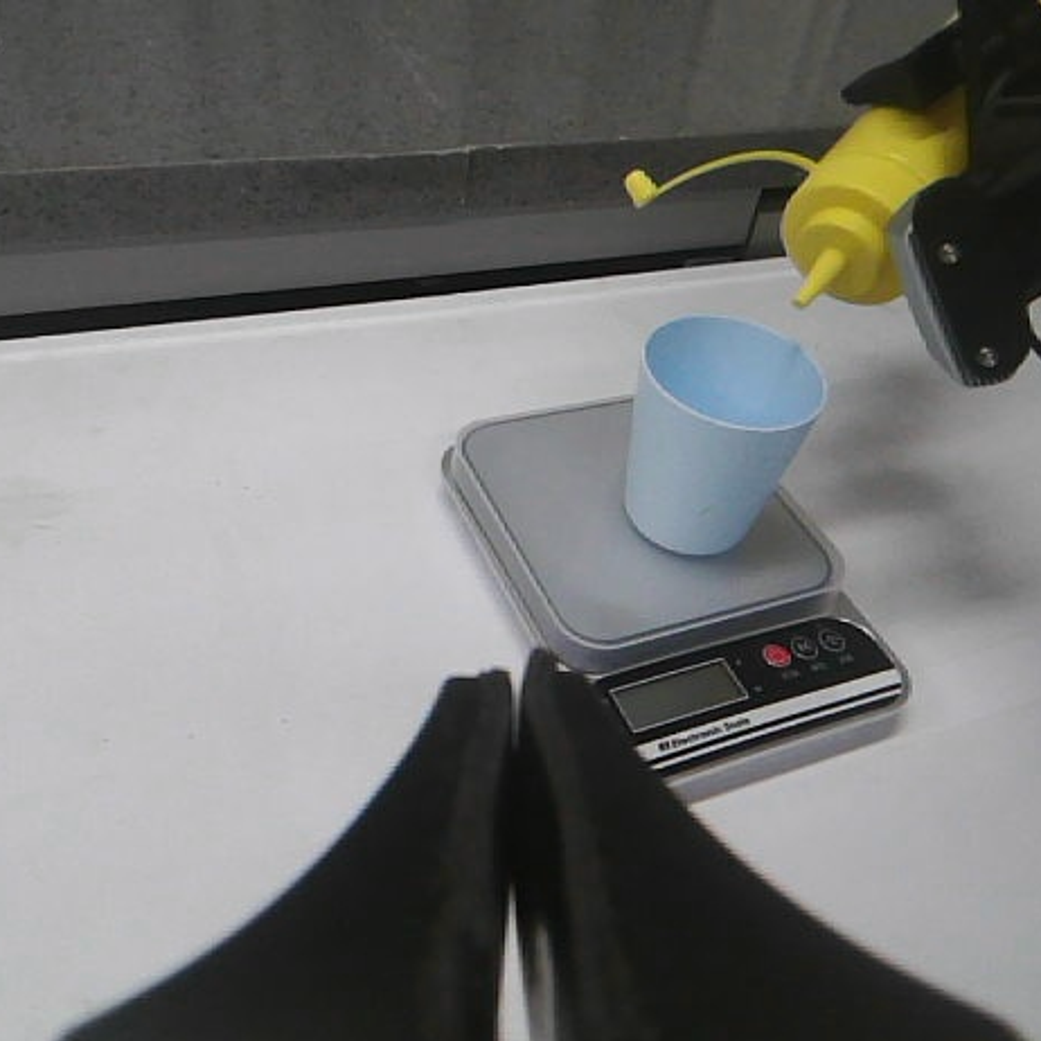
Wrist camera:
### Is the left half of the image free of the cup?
yes

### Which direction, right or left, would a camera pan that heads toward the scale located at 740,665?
right

